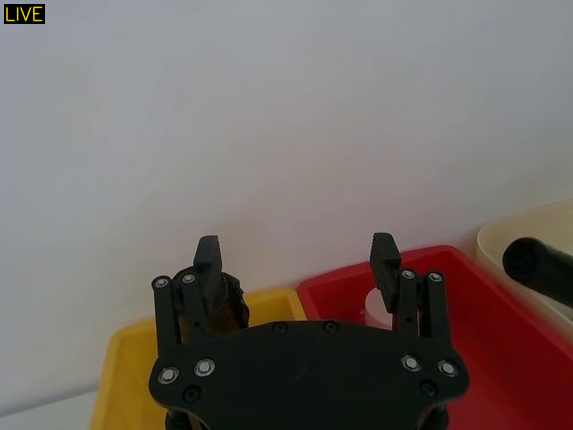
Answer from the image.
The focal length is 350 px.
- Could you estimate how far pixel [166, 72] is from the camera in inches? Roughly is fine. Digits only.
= 9
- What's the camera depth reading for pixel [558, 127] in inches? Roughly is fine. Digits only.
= 15
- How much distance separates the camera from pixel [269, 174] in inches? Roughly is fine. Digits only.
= 12
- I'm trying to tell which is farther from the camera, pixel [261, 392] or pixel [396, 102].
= pixel [396, 102]
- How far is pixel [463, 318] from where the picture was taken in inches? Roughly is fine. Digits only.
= 15
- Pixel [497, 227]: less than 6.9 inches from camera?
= No
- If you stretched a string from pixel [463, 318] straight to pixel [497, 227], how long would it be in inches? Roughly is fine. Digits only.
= 5
